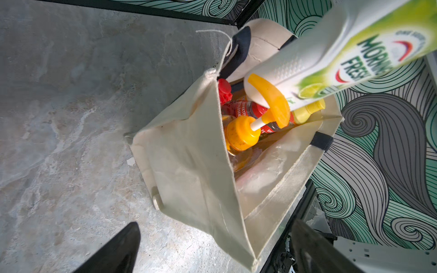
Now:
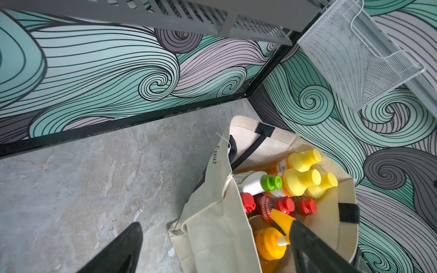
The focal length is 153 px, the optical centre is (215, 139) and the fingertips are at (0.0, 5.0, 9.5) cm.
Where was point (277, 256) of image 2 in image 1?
[250, 142]
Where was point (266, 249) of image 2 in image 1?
[236, 134]
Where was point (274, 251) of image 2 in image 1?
[246, 136]
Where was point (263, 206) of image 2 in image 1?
[239, 108]
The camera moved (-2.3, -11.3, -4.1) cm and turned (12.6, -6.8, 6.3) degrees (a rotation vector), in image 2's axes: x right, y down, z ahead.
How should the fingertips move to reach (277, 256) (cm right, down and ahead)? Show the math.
Same point in image 1: (250, 142)
Lens distortion: small, but non-square pixels can throw off triangulation
Depth ≈ 20.3 cm
Right of the camera ≈ 8.3 cm
Down from the camera ≈ 14.5 cm
Offset = (right, down, depth) - fingertips = (8.3, 14.5, 20.3) - (0.0, 5.0, 9.5) = (8.3, 9.5, 10.8) cm
If I closed now, would that point be between the fingertips? no
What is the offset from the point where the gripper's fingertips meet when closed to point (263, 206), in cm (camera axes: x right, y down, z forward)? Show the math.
Same point in image 1: (239, 108)
Lens distortion: small, but non-square pixels can throw off triangulation
Depth ≈ 29.3 cm
Right of the camera ≈ 9.2 cm
Down from the camera ≈ 12.0 cm
Offset = (right, down, depth) - fingertips = (9.2, 12.0, 29.3) - (0.0, 5.0, 9.5) = (9.2, 7.0, 19.8) cm
If I closed now, would that point be between the fingertips? no
